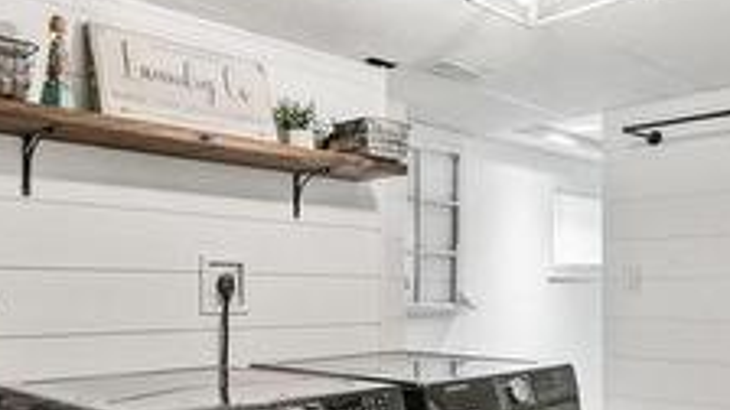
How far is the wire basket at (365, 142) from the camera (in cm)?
265.6
